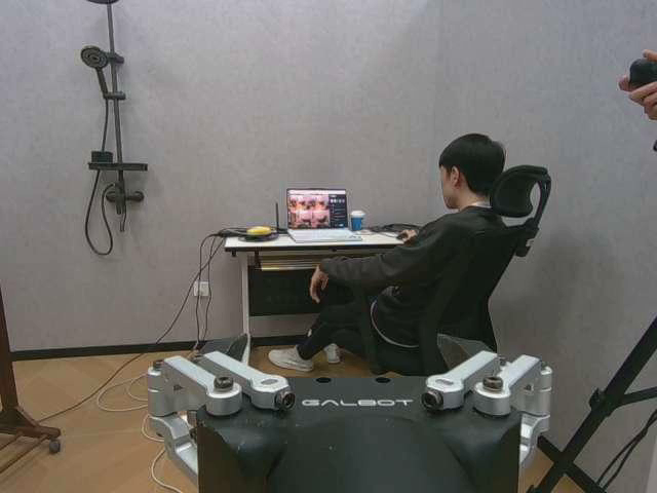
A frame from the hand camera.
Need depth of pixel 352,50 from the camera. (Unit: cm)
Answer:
231
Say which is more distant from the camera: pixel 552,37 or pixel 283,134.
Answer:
pixel 283,134
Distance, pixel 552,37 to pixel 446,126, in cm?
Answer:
85
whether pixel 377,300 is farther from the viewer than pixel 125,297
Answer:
no
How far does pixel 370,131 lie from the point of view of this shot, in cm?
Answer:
242
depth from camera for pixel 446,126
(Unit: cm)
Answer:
233
